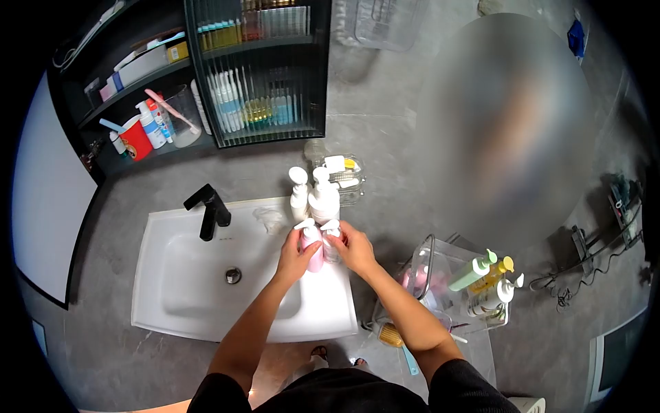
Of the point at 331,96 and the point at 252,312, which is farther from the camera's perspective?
the point at 331,96

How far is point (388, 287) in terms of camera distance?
0.38 meters

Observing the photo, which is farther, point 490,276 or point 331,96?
point 490,276

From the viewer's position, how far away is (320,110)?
14.46 inches

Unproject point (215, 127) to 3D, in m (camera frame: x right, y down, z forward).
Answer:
(-0.242, -0.172, 0.345)

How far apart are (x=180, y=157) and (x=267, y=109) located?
1.506 feet

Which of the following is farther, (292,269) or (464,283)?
(464,283)

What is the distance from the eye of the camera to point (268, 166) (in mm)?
601

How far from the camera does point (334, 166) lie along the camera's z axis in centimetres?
57.4

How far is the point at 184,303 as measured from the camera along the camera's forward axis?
510mm

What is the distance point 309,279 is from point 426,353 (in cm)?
39.1

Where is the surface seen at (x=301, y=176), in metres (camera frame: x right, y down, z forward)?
(-0.081, -0.085, 0.470)

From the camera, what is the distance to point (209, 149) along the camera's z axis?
1.777ft

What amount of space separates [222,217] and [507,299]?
0.91 m

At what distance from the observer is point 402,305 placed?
1.157 feet

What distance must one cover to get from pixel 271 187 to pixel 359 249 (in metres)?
0.38

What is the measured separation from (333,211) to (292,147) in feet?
0.70

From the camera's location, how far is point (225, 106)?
32.0 centimetres

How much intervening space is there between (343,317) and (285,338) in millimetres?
180

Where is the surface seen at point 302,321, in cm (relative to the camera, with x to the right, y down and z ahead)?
(-9.7, 30.0, 53.5)

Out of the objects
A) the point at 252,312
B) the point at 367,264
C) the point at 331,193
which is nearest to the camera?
the point at 252,312

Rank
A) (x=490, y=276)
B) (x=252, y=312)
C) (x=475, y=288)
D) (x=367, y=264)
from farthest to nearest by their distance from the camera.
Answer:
(x=475, y=288) > (x=490, y=276) > (x=367, y=264) > (x=252, y=312)

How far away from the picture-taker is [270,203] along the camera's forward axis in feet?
2.31
